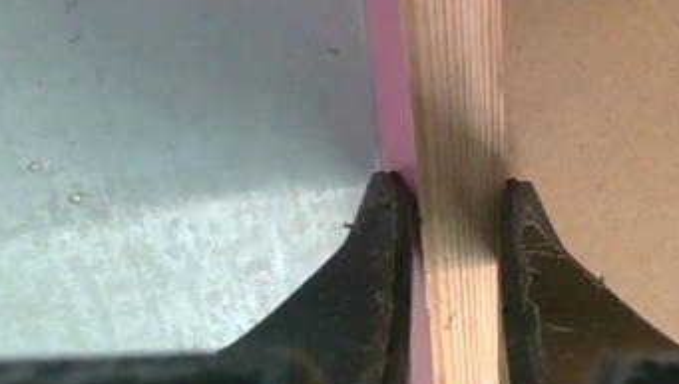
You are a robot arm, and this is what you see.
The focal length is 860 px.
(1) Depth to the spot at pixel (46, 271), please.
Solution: ~14.9 centimetres.
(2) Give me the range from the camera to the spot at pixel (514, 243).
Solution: ~11.2 centimetres.
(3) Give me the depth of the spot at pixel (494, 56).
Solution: ~13.2 centimetres.
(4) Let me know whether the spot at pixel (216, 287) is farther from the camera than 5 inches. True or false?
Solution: True.
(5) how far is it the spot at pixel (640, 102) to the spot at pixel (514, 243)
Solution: ~6.4 centimetres.
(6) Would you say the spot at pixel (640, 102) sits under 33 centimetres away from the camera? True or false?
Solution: True.
